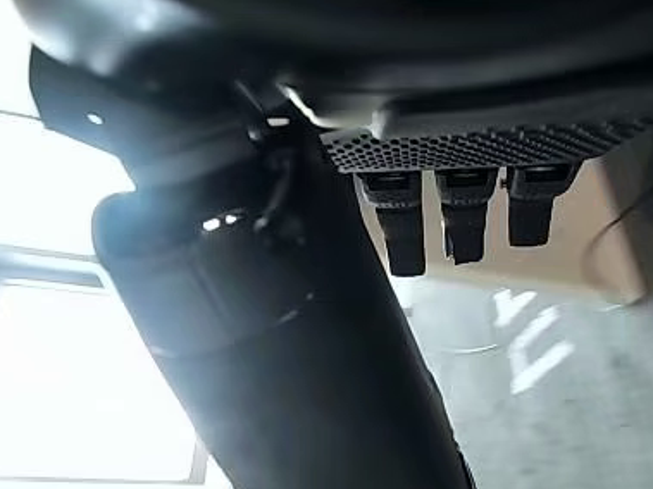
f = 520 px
Find the real distance, not the image one, between the spot at pixel x=150, y=171 and the spot at pixel x=455, y=99. ~40 millimetres
Please verify whether the lens is less than 100 millimetres from the spot at pixel x=174, y=179. Answer yes or no. Yes
Compute the depth of the spot at pixel x=259, y=448 in camera coordinates. Estimated at 81 millimetres.
Which one is more in the foreground, the spot at pixel x=514, y=114 or the spot at pixel x=350, y=160? The spot at pixel x=514, y=114, I think.
Guess how far the spot at pixel x=150, y=171 is from the lens. Looks like 72 millimetres.
